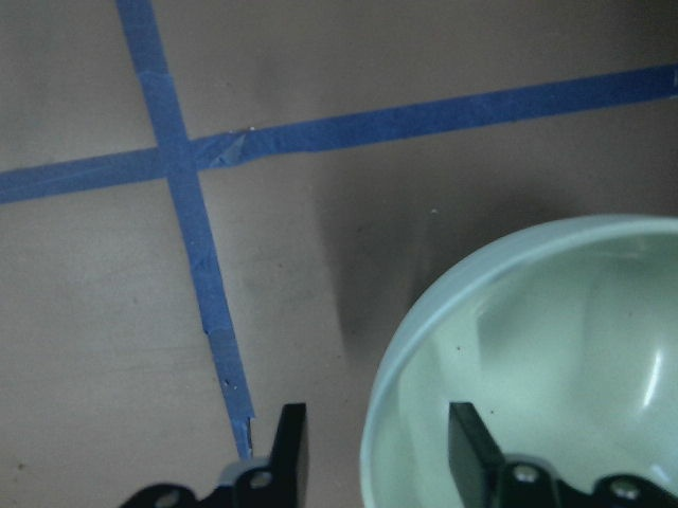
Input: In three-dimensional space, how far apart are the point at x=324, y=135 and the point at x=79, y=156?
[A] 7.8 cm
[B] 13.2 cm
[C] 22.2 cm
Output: [A]
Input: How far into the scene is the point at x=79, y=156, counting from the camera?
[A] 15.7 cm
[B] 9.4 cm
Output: [A]
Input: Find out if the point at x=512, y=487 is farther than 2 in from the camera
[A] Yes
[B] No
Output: [A]
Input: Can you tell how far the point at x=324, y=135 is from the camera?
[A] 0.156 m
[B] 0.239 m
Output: [A]
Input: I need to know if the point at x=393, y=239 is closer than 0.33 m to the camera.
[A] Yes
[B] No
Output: [A]
